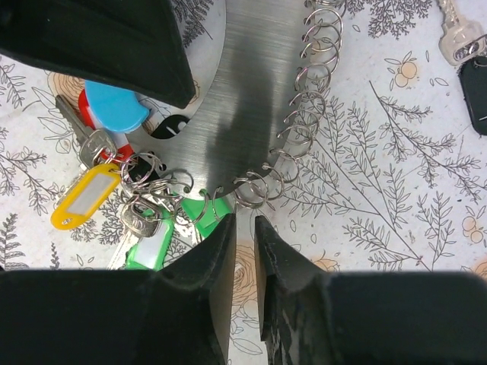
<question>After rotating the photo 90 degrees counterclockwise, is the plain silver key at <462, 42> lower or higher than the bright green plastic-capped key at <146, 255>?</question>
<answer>higher</answer>
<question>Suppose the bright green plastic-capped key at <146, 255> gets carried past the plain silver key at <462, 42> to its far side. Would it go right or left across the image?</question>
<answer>right</answer>
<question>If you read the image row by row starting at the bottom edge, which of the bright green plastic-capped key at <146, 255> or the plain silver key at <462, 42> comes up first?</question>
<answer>the bright green plastic-capped key</answer>
